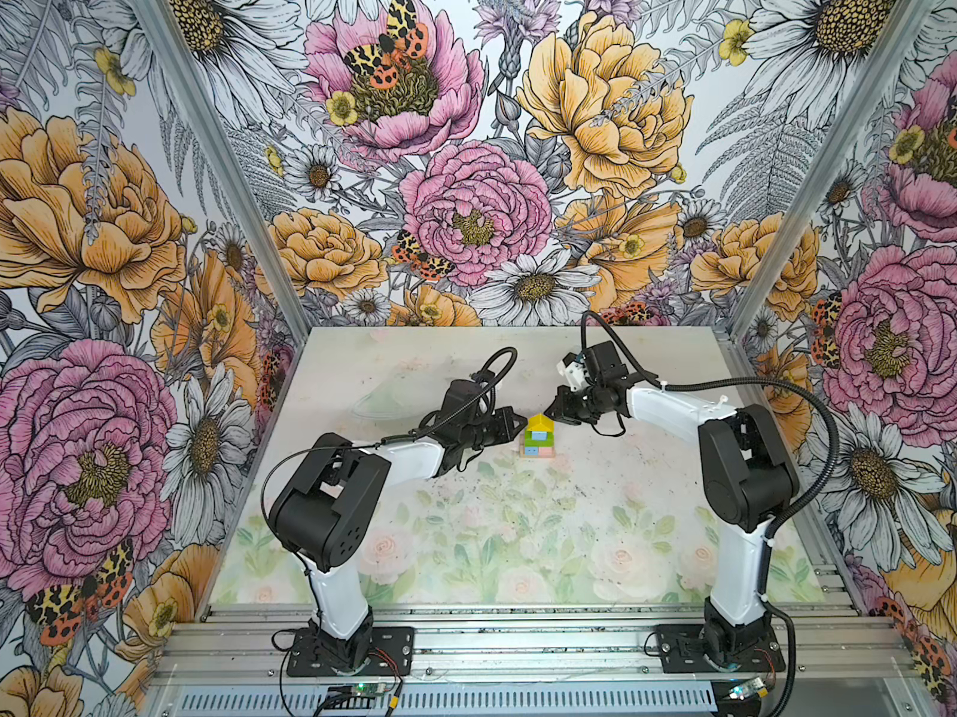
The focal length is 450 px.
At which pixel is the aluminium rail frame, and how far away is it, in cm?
(453, 643), 77.6 cm
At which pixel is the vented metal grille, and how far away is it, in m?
(698, 700), 0.718 m
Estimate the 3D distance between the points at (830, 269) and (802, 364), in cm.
21.2
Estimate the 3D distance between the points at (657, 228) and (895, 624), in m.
0.87
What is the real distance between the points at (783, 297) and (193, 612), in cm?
140.4
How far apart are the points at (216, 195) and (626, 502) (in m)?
1.02
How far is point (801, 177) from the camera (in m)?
0.96
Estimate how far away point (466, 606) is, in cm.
81.7
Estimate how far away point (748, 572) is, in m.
0.60
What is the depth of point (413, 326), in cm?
126.0
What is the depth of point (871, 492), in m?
0.83
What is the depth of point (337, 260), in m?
1.10
